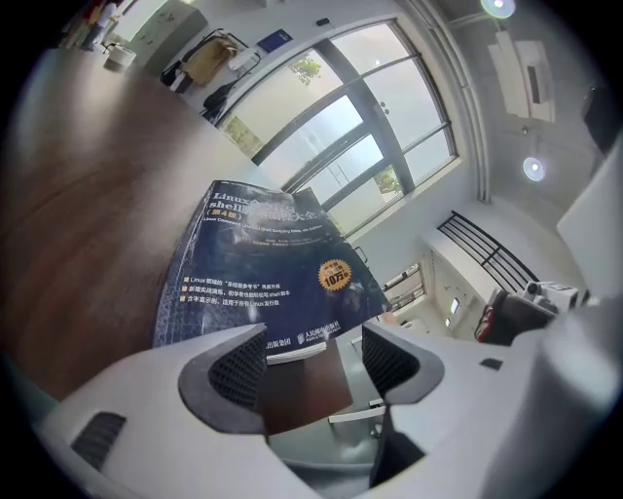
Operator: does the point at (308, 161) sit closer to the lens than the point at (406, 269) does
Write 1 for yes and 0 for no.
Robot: 1
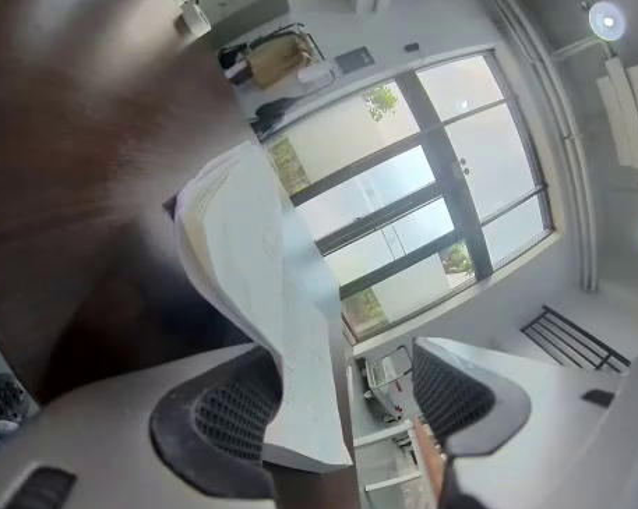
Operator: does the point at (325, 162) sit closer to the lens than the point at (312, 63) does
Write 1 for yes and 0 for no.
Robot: 0
